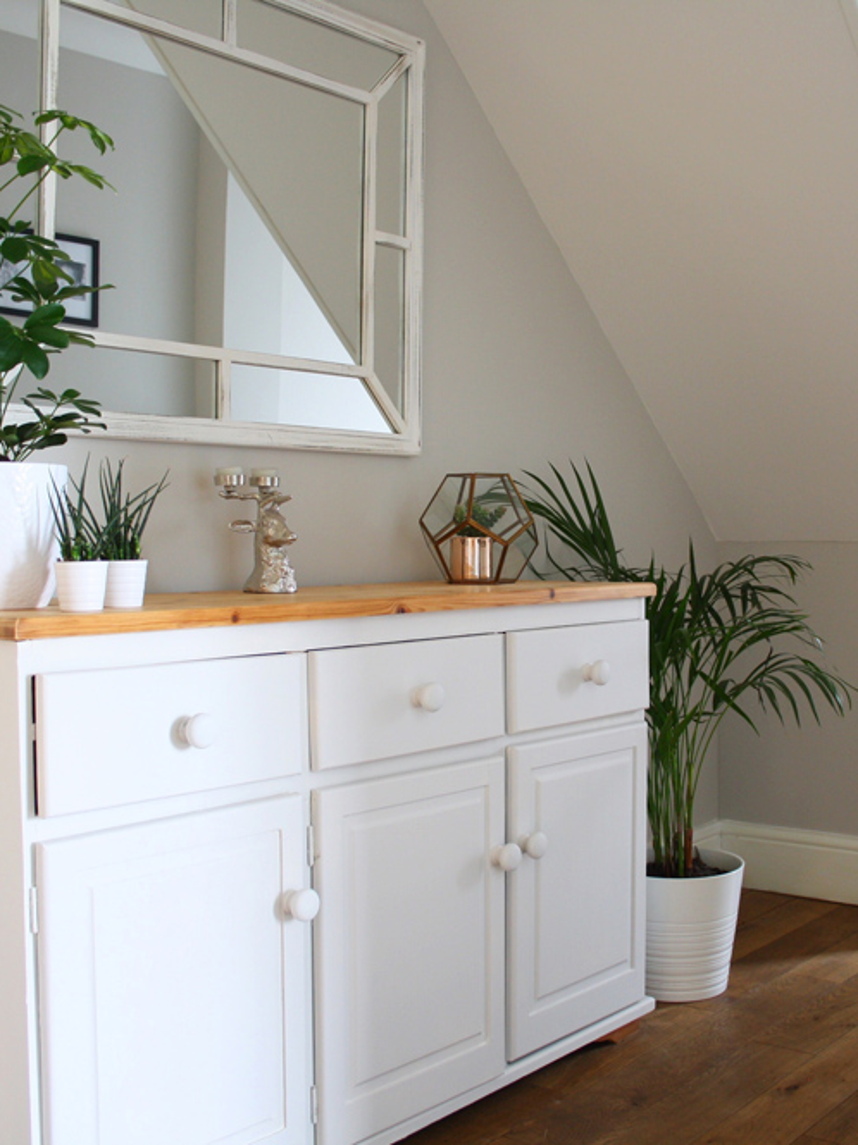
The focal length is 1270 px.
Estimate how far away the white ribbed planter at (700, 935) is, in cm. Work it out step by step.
Opposite edges: (701, 848), (697, 1000)
Physical span: about 28.9 cm
Span in pixels = sqrt((701 - 697)^2 + (1000 - 848)^2) = 152 px
Depth = focal length * physical span / span in pixels = 1270 * 28.9 / 152 = 241.5 cm
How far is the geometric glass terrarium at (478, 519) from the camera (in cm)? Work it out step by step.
Opposite edges: (422, 529), (536, 530)
Physical span: about 21.9 cm
Span in pixels = sqrt((536 - 422)^2 + (530 - 529)^2) = 114 px
Depth = focal length * physical span / span in pixels = 1270 * 21.9 / 114 = 244.0 cm
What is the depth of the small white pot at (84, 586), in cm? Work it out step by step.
Opposite edges: (55, 586), (106, 586)
Physical span: about 5.9 cm
Span in pixels = 106 - 55 = 51 px
Depth = focal length * physical span / span in pixels = 1270 * 5.9 / 51 = 146.9 cm
